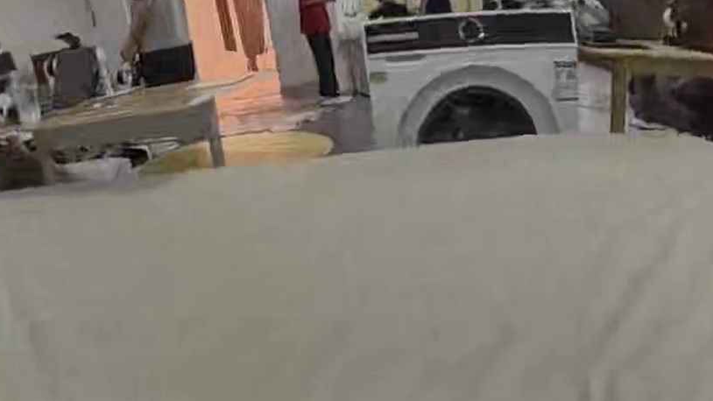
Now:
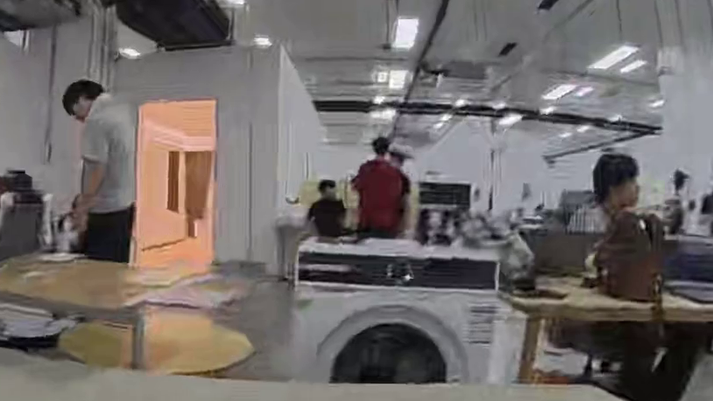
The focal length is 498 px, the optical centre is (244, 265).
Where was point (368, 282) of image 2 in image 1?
[440, 45]
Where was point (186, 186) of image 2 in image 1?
[239, 25]
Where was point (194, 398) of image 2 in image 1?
[279, 175]
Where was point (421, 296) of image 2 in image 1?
[497, 54]
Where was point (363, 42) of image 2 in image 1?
out of view
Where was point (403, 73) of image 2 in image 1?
out of view
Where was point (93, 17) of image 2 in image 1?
out of view
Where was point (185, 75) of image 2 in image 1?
out of view
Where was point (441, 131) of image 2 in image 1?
out of view
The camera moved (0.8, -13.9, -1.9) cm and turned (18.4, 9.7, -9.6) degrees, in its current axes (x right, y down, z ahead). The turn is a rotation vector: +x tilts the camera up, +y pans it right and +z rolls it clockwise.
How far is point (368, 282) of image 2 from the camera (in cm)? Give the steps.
In image 1: (440, 45)
Lens distortion: too large to triangulate
Depth ≈ 136.6 cm
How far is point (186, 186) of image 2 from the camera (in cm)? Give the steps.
In image 1: (239, 25)
Lens distortion: too large to triangulate
Depth ≈ 670.5 cm
